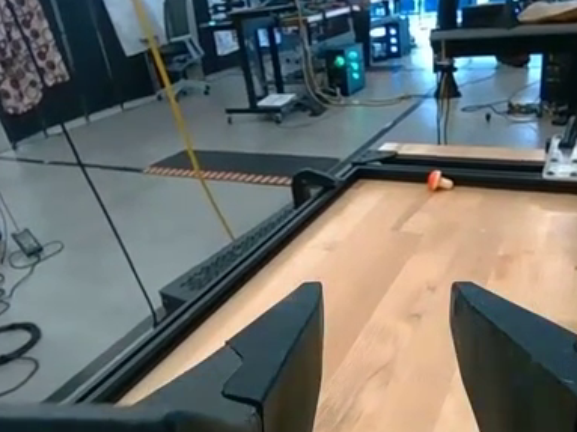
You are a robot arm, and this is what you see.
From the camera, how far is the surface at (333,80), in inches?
206.2
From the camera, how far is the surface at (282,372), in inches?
2.6
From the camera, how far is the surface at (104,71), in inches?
225.2
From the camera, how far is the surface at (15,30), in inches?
187.8
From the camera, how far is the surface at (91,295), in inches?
95.6
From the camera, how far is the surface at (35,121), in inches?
212.4
